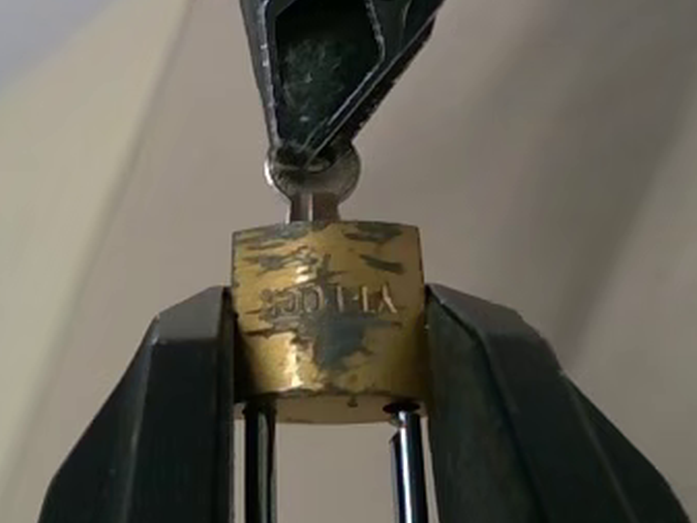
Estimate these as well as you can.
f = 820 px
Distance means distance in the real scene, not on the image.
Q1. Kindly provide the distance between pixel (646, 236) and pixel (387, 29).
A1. 11.2 cm.

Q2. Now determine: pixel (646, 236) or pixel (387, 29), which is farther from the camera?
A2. Pixel (646, 236).

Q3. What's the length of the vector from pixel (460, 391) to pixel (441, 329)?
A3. 1.0 cm.

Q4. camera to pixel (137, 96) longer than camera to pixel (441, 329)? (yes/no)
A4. Yes.

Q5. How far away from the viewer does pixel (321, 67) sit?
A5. 9.8 cm.

